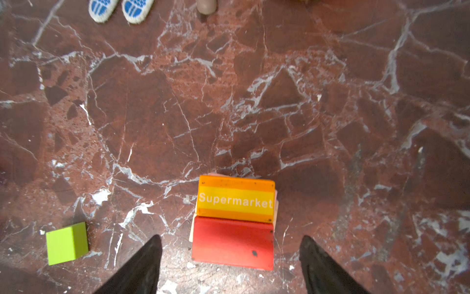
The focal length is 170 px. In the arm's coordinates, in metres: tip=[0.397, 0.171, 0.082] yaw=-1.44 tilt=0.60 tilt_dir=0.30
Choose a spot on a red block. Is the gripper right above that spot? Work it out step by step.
Red block: pixel (232, 243)
Where the gripper would land: (231, 226)
Gap right in the image ≈ 0.001 m
Gap up in the image ≈ -0.011 m
Image right, in the arm's axes = (cos(yaw), sin(yaw)) = (cos(-1.44), sin(-1.44)) = (0.130, -0.991)
Image up, in the arm's axes = (-sin(yaw), cos(yaw)) = (0.991, 0.130)
Move = gap right × image right + gap up × image up = 0.001 × (0.130, -0.991) + (-0.011) × (0.991, 0.130) = (-0.011, -0.002) m
Goal = tip + move = (0.397, 0.171) + (-0.011, -0.002) = (0.386, 0.169) m
Length of the move = √((-0.011)² + (-0.002)²) = 0.011 m
Lined up (within 0.02 m)? 0.011 < 0.02, so yes
